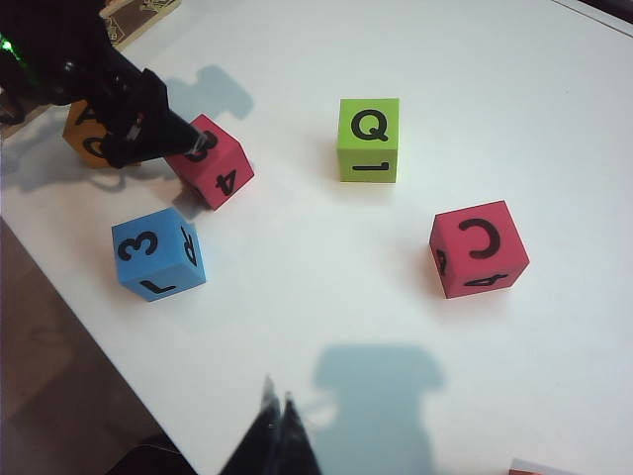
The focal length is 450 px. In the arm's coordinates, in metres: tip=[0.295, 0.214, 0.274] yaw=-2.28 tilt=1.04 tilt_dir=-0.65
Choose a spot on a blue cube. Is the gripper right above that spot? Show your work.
Blue cube: pixel (156, 249)
Where the gripper would land: (346, 458)
Offset right in the image ≈ -0.139 m
Offset up in the image ≈ 0.136 m
Image right, in the arm's axes = (cos(yaw), sin(yaw)) = (cos(-2.28), sin(-2.28)) = (-0.651, -0.759)
Image up, in the arm's axes = (-sin(yaw), cos(yaw)) = (0.759, -0.651)
Move = offset right × image right + offset up × image up = -0.139 × (-0.651, -0.759) + 0.136 × (0.759, -0.651) = (0.194, 0.017) m
Target = tip + move = (0.295, 0.214) + (0.194, 0.017) = (0.489, 0.231) m
Length of the move = √(0.194² + 0.017²) = 0.195 m
Lined up (within 0.02 m)? 0.195 ≥ 0.02, so no
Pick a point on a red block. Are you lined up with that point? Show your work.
Red block: pixel (480, 256)
Where the gripper would land: (346, 458)
Offset right in the image ≈ 0.097 m
Offset up in the image ≈ 0.124 m
Image right, in the arm's axes = (cos(yaw), sin(yaw)) = (cos(-2.28), sin(-2.28)) = (-0.651, -0.759)
Image up, in the arm's axes = (-sin(yaw), cos(yaw)) = (0.759, -0.651)
Move = offset right × image right + offset up × image up = 0.097 × (-0.651, -0.759) + 0.124 × (0.759, -0.651) = (0.031, -0.154) m
Target = tip + move = (0.295, 0.214) + (0.031, -0.154) = (0.326, 0.060) m
Length of the move = √(0.031² + (-0.154)²) = 0.157 m
Lined up (within 0.02 m)? 0.157 ≥ 0.02, so no
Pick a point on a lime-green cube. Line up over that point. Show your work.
Lime-green cube: pixel (368, 121)
Where the gripper would land: (346, 458)
Offset right in the image ≈ 0.024 m
Offset up in the image ≈ 0.247 m
Image right, in the arm's axes = (cos(yaw), sin(yaw)) = (cos(-2.28), sin(-2.28)) = (-0.651, -0.759)
Image up, in the arm's axes = (-sin(yaw), cos(yaw)) = (0.759, -0.651)
Move = offset right × image right + offset up × image up = 0.024 × (-0.651, -0.759) + 0.247 × (0.759, -0.651) = (0.172, -0.179) m
Target = tip + move = (0.295, 0.214) + (0.172, -0.179) = (0.467, 0.035) m
Length of the move = √(0.172² + (-0.179)²) = 0.248 m
Lined up before the move (within 0.02 m)? 0.248 ≥ 0.02, so no
